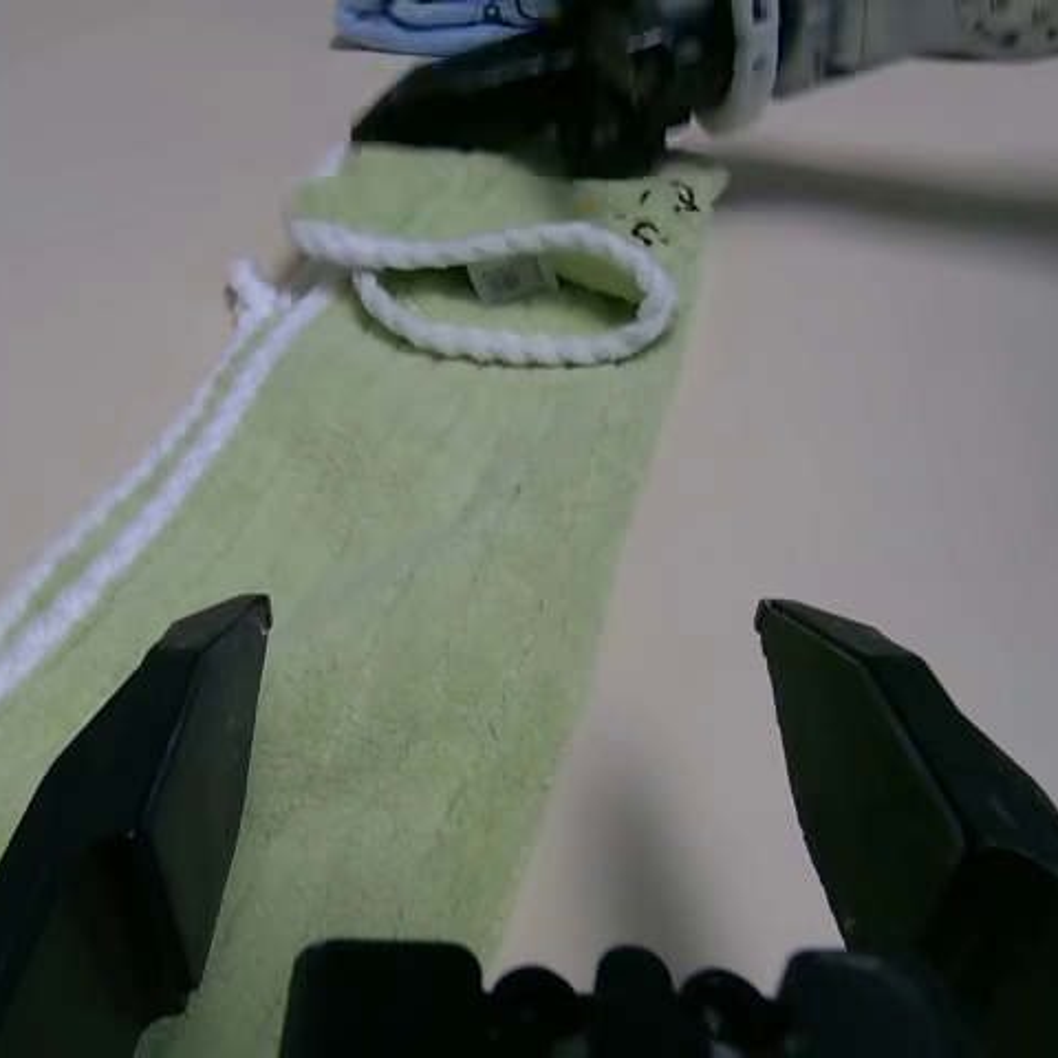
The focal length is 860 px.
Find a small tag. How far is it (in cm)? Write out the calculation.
Position in the image: (505, 278)
Edges: (474, 286), (553, 273)
Size in pixels = √((553 − 474)² + (286 − 273)²) = 80 px
True size ≈ 2.4 cm
Distance = focal length × true size ÷ size in pixels = 860 × 2.4 ÷ 80 = 25.8 cm
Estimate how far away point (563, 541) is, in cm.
20.0
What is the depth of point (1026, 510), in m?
0.212
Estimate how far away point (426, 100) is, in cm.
30.0
